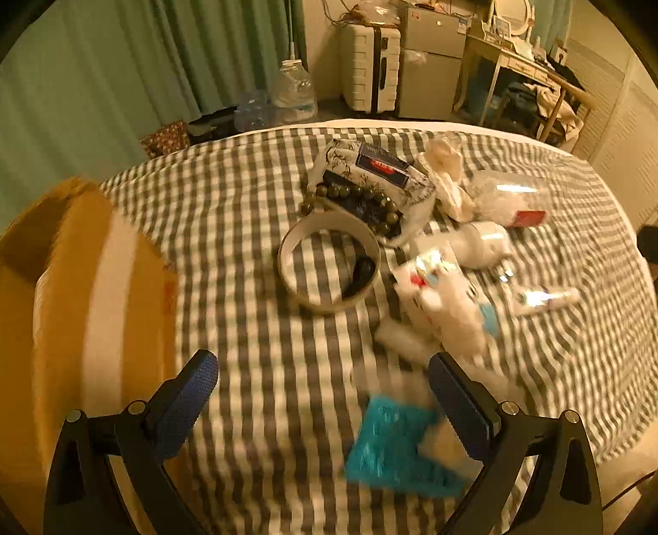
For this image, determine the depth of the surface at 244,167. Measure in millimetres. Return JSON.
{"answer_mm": 265}
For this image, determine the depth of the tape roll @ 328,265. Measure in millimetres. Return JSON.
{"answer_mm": 221}
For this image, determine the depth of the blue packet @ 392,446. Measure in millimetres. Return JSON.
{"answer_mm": 147}
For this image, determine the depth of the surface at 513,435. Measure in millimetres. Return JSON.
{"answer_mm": 49}
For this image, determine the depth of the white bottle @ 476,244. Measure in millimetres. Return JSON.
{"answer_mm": 197}
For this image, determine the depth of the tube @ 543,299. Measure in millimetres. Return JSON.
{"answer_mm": 196}
